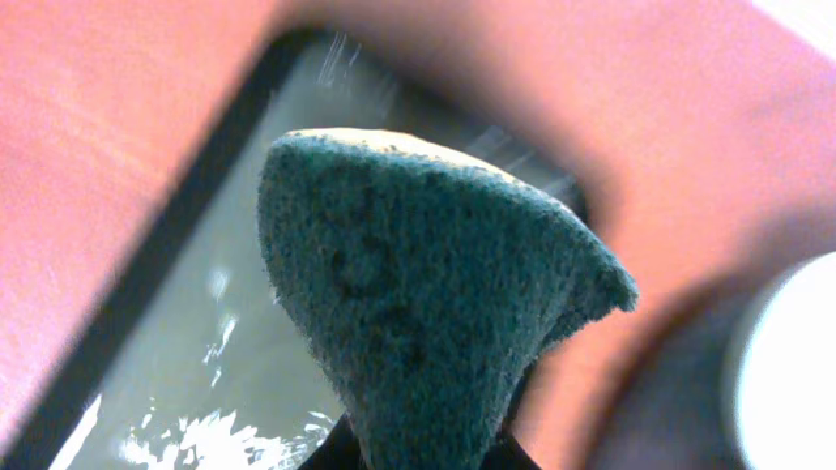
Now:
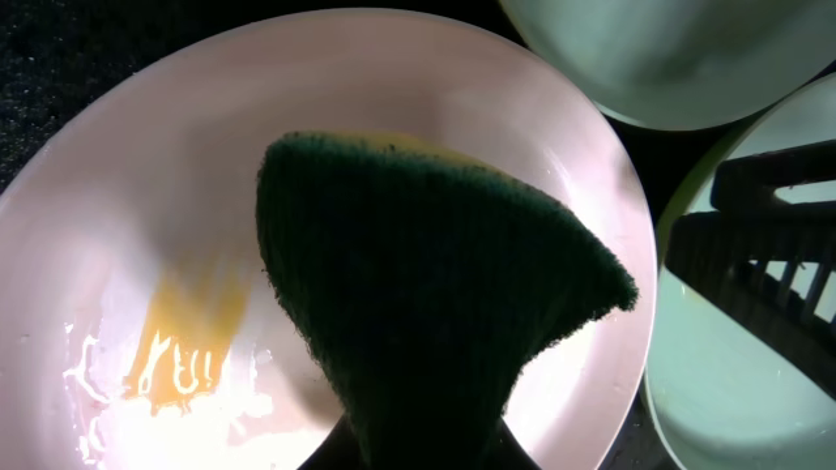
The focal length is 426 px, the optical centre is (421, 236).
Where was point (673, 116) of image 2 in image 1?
out of view
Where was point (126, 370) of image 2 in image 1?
out of view
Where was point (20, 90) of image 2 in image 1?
out of view
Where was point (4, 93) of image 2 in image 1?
out of view
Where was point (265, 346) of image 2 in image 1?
out of view
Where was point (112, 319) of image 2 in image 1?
out of view
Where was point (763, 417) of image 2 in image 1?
out of view
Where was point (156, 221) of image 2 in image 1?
out of view
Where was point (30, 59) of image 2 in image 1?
out of view
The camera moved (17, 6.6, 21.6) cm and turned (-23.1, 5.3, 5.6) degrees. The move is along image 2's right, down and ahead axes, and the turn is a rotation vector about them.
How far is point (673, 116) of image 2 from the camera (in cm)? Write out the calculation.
Match in image 1: out of view, so can't triangulate
Depth by eye ≈ 14.2 cm
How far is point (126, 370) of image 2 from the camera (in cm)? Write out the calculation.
Match in image 1: out of view, so can't triangulate
Depth by eye ≈ 10.7 cm
